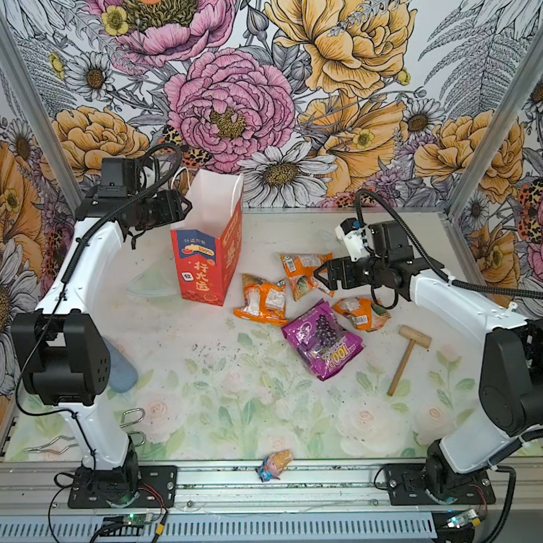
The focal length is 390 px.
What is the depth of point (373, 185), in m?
1.215
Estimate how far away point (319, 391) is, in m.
0.878
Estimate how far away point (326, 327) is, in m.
0.880
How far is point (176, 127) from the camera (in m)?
1.053
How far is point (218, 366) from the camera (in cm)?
91.4
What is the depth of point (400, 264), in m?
0.678
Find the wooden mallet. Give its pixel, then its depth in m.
(415, 337), 0.942 m
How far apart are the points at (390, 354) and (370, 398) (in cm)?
12.2
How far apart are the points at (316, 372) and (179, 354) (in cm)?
32.9
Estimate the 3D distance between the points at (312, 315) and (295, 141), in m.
0.486
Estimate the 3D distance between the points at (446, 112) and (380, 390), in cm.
72.7
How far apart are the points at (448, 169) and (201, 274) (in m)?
0.801
